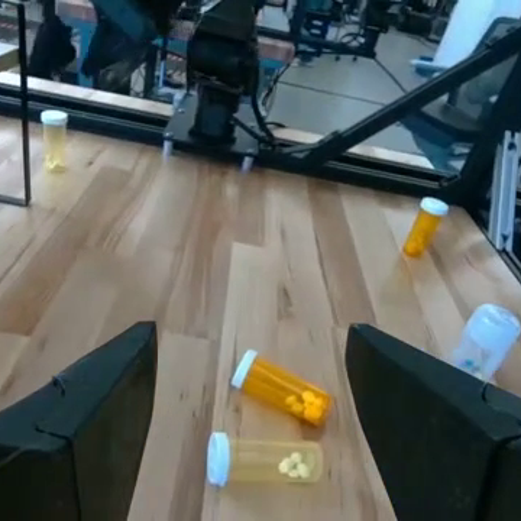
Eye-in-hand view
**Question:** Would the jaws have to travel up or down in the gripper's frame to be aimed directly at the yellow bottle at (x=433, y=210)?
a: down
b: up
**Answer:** a

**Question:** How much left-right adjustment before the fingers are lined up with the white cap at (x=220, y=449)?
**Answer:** 1.0 cm to the left

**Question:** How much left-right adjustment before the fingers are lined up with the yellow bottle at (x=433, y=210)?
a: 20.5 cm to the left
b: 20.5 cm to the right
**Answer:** b

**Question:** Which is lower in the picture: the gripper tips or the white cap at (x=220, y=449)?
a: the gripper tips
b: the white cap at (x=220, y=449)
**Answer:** b

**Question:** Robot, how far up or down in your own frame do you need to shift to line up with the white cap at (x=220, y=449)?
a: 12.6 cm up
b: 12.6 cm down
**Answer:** b

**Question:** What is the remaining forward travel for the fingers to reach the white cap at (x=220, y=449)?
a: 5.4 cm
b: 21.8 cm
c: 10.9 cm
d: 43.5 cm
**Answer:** c

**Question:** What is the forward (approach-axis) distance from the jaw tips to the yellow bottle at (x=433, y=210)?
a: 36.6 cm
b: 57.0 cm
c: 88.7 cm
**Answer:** a

